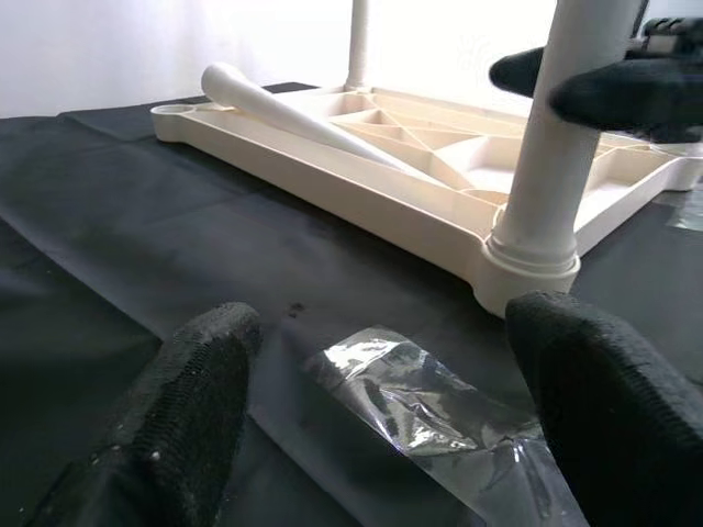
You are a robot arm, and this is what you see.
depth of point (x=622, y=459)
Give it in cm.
About 6.4 centimeters.
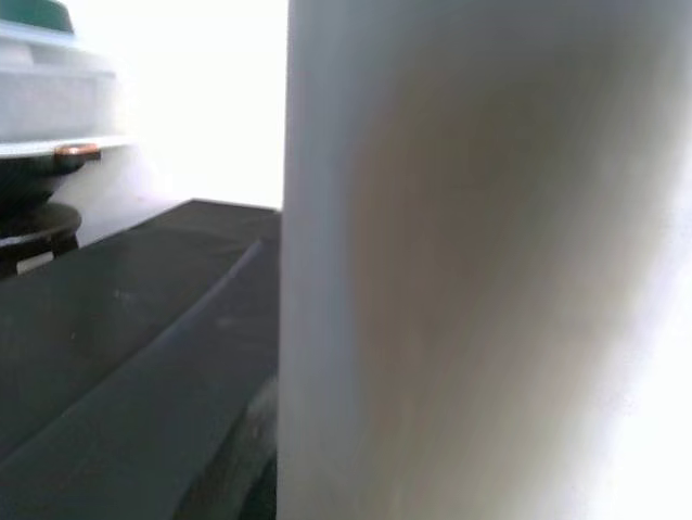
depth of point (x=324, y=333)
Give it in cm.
About 8.8 centimeters.
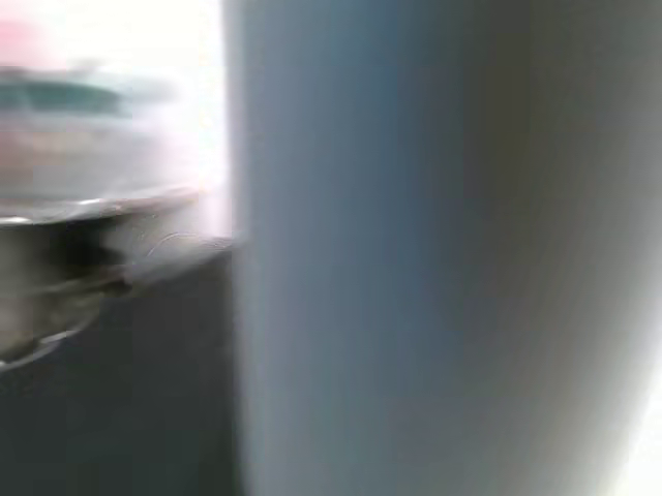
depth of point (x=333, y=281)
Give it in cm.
About 8.5 centimeters.
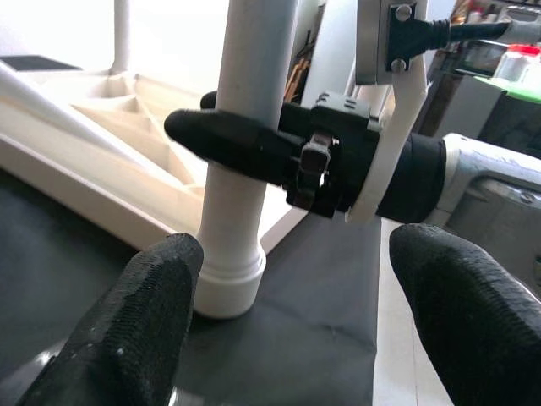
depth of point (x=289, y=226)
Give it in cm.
About 35.1 centimeters.
